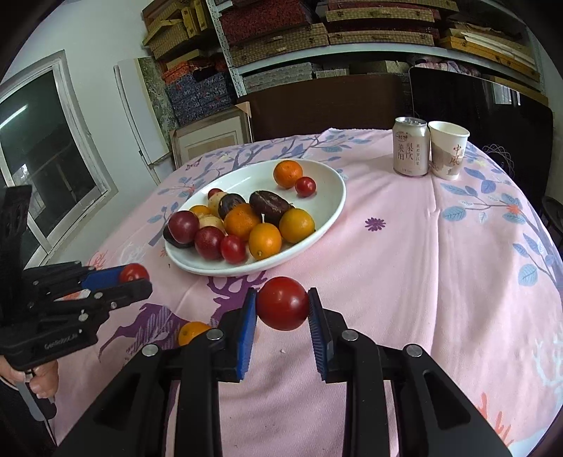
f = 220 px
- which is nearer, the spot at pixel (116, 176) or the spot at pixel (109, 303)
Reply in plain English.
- The spot at pixel (109, 303) is the nearer one.
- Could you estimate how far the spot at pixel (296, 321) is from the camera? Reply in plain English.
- 0.111 metres.
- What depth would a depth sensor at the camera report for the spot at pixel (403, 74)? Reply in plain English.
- I'd say 0.688 metres.
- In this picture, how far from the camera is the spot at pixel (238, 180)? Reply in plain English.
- Around 0.378 metres.
